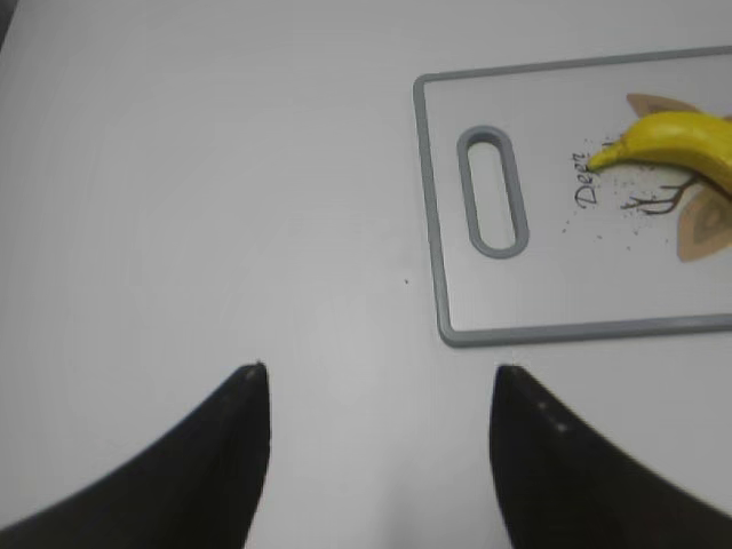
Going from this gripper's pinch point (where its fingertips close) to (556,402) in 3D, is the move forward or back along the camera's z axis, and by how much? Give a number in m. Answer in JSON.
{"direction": "back", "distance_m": 0.020}

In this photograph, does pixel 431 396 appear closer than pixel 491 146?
Yes

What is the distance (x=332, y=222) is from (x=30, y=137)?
10.63 inches

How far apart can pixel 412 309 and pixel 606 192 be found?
6.13 inches

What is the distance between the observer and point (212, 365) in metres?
0.369

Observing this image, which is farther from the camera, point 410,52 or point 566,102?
point 410,52

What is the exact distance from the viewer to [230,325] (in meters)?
0.379

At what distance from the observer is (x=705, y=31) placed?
43.7cm

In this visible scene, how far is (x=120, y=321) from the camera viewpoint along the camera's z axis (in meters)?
0.388

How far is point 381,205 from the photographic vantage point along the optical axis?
15.98 inches

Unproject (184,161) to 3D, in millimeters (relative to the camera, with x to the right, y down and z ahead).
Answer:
(-144, -75, 440)

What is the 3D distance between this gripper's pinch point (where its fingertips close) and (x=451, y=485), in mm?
231

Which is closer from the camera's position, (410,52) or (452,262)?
(452,262)

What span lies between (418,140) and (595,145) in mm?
126

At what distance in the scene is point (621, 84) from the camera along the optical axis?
1.383 ft

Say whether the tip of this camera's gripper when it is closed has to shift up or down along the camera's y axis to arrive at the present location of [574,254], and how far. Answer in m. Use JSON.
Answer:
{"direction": "up", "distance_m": 0.034}

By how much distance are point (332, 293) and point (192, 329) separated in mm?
97

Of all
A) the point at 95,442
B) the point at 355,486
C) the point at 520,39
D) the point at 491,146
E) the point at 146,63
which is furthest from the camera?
the point at 146,63

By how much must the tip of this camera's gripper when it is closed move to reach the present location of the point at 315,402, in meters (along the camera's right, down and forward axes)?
(-0.036, 0.058, 0.232)

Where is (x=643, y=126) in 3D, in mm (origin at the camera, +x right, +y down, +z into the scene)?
(182, -87, 375)

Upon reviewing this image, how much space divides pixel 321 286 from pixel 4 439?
0.735 feet

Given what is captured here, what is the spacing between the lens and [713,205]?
37.4 centimetres

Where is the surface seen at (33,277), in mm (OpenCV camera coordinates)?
(-242, 14, 410)

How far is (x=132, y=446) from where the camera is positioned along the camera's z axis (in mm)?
352

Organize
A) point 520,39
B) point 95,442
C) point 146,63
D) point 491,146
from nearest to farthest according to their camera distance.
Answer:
point 95,442 → point 491,146 → point 520,39 → point 146,63

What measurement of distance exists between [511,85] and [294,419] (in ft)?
0.958

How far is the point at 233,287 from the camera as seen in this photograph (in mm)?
390
